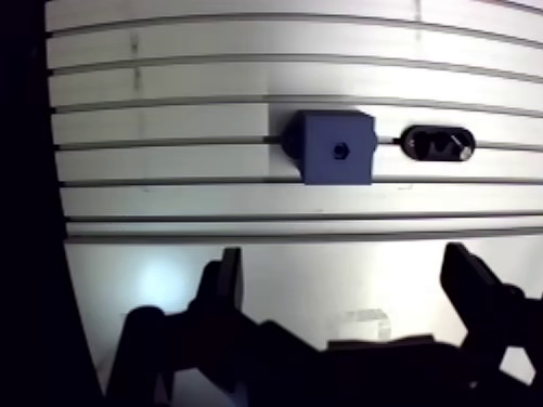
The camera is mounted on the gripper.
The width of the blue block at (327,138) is 0.079 m.
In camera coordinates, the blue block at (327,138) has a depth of 0.429 m.
